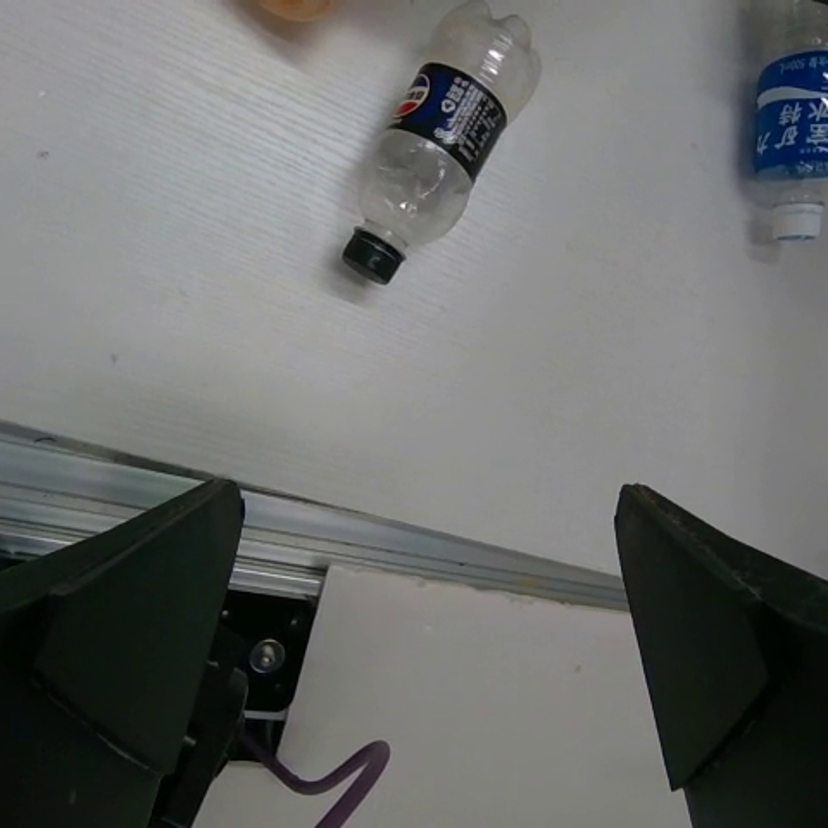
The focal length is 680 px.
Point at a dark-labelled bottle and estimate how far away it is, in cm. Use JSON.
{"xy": [428, 147], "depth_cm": 34.3}
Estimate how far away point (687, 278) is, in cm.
47.5
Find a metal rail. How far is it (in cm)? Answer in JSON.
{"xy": [428, 556], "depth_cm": 43.1}
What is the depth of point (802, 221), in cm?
45.2
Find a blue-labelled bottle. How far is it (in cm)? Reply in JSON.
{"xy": [808, 118], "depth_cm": 43.3}
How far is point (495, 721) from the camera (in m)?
0.455
